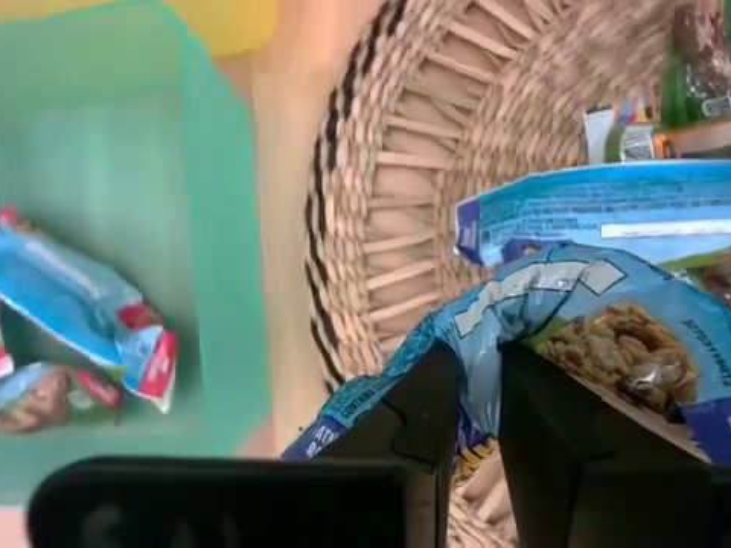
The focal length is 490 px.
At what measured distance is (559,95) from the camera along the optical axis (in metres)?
0.214

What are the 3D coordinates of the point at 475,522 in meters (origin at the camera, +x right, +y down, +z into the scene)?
(0.047, 0.106, 0.204)

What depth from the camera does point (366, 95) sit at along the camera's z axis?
0.230m

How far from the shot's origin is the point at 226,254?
0.211m

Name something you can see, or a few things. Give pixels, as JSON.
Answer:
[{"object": "crumpled blue bar", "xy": [635, 343]}]

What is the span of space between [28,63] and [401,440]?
266 mm

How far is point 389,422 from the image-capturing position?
6.8 cm

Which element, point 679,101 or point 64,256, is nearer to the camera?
point 679,101

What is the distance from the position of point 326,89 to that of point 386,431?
208mm

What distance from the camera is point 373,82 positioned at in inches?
9.03

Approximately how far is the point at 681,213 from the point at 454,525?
6.04 inches

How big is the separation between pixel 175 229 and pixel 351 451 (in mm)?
215

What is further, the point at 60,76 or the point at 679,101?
the point at 60,76

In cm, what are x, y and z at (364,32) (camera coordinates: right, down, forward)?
(0.0, -11.4, 23.3)

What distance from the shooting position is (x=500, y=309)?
0.293 ft

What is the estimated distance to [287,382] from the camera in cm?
23.3

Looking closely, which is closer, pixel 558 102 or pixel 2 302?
pixel 558 102

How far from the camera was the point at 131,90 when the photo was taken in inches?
10.19
